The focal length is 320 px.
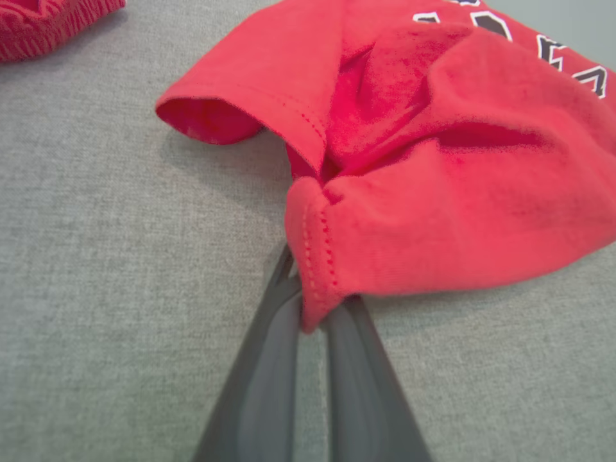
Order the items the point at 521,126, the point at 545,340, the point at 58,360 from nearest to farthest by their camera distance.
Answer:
1. the point at 58,360
2. the point at 521,126
3. the point at 545,340

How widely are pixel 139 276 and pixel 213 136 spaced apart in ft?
0.22

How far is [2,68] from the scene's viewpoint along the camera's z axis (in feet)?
0.43

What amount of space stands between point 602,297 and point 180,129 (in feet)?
0.74

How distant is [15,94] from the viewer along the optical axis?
0.414ft

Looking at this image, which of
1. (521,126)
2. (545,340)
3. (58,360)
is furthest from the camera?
(545,340)

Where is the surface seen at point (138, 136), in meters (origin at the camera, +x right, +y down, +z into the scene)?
(-0.074, -0.041, 0.133)

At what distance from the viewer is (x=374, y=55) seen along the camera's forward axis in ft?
0.46

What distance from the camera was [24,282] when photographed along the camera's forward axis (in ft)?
0.31

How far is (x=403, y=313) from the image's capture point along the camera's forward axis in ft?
0.42

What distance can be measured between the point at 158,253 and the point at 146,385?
43mm

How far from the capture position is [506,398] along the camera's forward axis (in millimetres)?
124

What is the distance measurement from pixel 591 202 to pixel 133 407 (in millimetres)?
184

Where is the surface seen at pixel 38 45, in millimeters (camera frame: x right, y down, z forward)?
(-122, -84, 131)

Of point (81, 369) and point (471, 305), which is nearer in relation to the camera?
point (81, 369)

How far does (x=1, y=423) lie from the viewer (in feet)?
0.26

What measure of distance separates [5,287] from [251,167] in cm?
9.6

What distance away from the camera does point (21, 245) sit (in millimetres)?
99

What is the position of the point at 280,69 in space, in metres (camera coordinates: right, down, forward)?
(-0.010, -0.060, 0.113)

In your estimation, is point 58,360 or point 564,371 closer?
point 58,360

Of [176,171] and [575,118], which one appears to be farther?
[575,118]

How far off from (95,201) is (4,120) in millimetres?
56

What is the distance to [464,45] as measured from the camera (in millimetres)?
130
